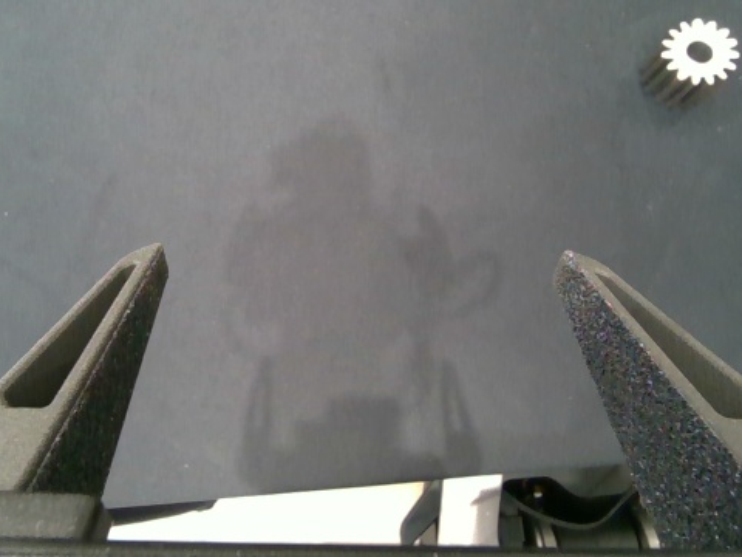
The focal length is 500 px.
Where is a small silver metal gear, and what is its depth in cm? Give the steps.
Location: (693, 62)
Opposite edges: (670, 35), (706, 85)
Size in pixels = √((706 - 670)² + (85 - 35)²) = 62 px
Actual size ≈ 3.7 cm
Distance = focal length · actual size / size in pixels = 500 · 3.7 / 62 = 29.8 cm
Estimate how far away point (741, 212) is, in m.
0.30
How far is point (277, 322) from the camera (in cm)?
30.8
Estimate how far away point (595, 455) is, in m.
0.28
